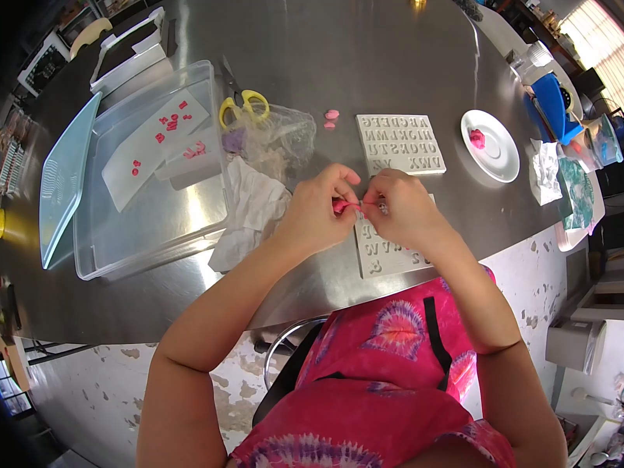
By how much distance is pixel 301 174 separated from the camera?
1.053 ft

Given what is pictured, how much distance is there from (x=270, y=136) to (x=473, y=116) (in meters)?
0.366

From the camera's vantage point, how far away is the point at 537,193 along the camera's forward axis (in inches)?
13.13

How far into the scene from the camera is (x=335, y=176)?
0.838ft

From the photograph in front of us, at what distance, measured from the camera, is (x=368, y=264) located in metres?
0.296

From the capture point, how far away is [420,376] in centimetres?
29.3

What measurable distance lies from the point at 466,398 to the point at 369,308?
30.3 centimetres

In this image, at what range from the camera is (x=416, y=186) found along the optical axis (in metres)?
0.237

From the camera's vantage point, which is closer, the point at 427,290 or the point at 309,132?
the point at 309,132

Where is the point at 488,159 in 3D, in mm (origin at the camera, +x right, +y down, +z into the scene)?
(312, -136, 327)

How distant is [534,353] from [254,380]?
200.2cm

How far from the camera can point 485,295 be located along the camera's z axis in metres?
0.218

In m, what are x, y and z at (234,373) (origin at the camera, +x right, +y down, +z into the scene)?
(-0.398, 0.691, 1.004)

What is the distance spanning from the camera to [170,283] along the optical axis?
286 millimetres

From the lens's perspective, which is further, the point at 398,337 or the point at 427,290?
the point at 427,290

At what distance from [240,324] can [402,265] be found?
21.4cm

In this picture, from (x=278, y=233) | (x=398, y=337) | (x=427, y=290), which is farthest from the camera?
(x=427, y=290)

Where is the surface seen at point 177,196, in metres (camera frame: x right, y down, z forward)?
(-0.195, -0.054, 0.303)

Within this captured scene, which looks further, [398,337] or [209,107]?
[398,337]

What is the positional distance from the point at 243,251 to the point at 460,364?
447 mm

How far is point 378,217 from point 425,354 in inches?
12.17

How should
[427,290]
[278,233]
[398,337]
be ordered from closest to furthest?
[278,233]
[398,337]
[427,290]

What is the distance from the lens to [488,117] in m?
0.333
